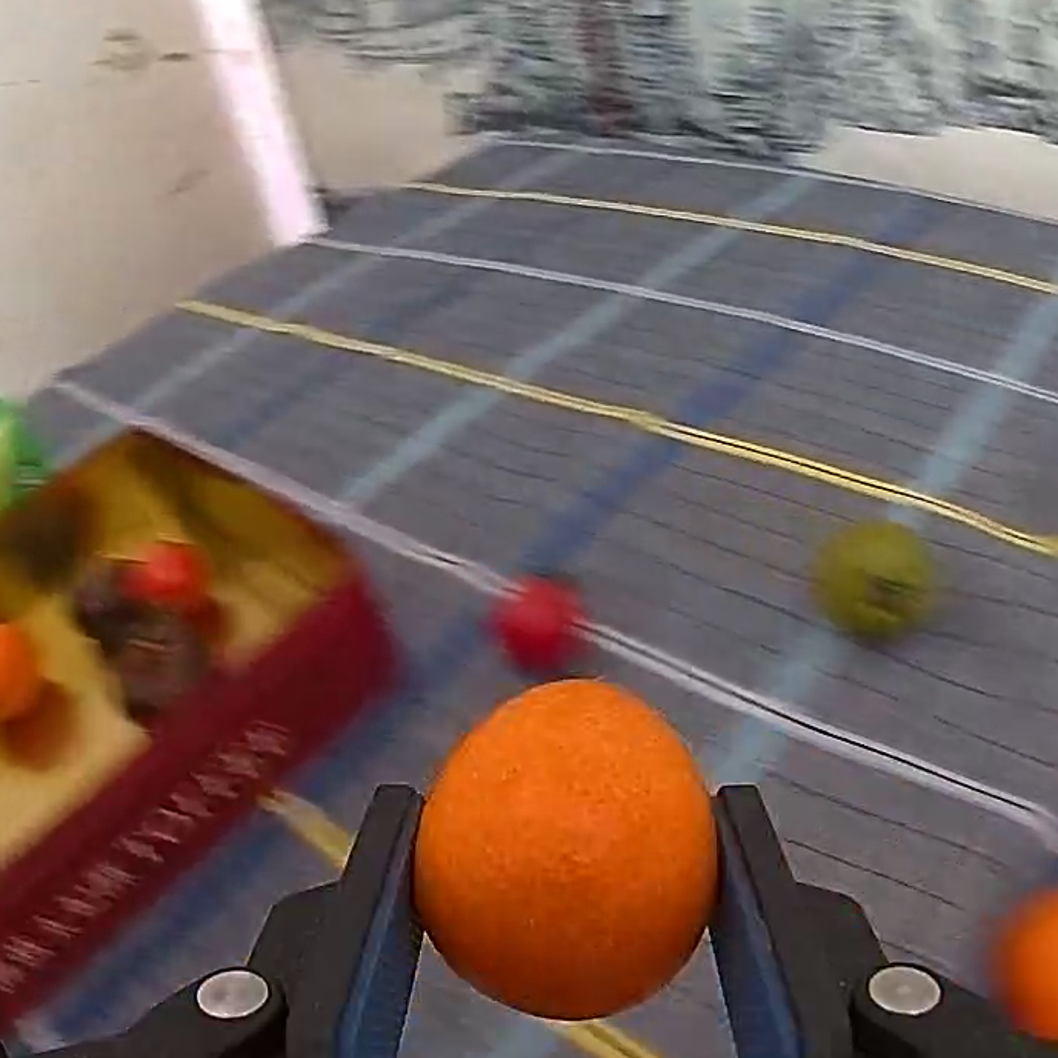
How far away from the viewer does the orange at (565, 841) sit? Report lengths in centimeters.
9.8cm or so.

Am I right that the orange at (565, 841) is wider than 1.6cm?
yes

